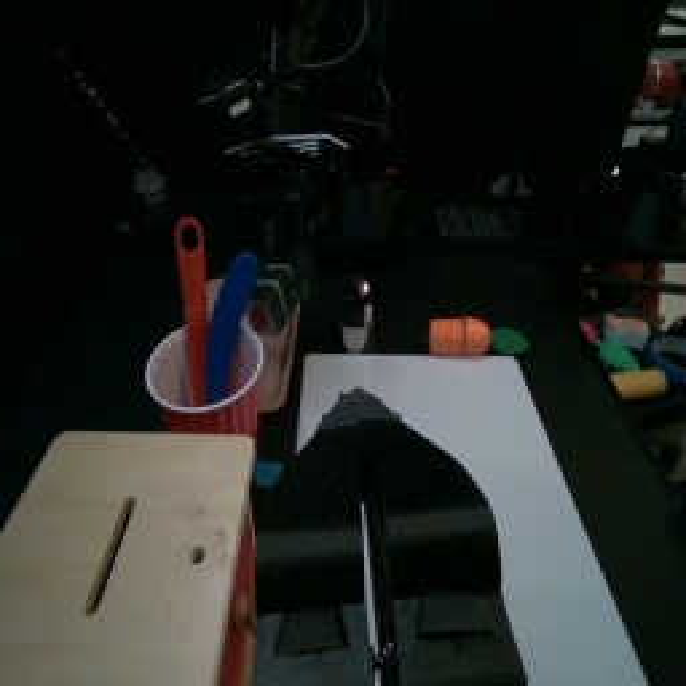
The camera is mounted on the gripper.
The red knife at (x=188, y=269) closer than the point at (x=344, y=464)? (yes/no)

no

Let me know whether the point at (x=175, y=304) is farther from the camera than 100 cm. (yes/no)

no

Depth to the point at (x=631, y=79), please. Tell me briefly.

The point at (x=631, y=79) sits about 70.6 cm away.

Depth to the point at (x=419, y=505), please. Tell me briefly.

Approximately 8.0 cm.

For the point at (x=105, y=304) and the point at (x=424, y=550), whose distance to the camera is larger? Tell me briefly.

The point at (x=105, y=304) is the farther one.

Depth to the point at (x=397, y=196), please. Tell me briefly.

Close to 81.5 cm.

